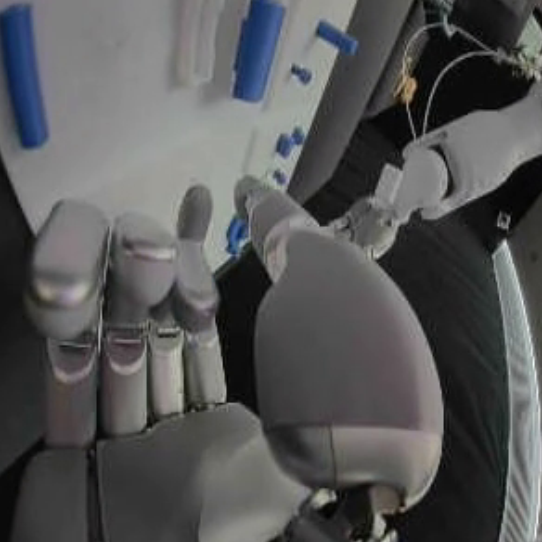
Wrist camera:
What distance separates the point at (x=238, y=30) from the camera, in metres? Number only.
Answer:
0.146
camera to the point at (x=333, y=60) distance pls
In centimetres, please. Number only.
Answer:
29.8
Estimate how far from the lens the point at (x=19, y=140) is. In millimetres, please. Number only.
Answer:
71
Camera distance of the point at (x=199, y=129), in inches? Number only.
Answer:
6.9
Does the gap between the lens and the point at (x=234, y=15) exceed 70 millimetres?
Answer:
yes
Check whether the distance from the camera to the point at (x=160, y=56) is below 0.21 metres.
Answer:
yes
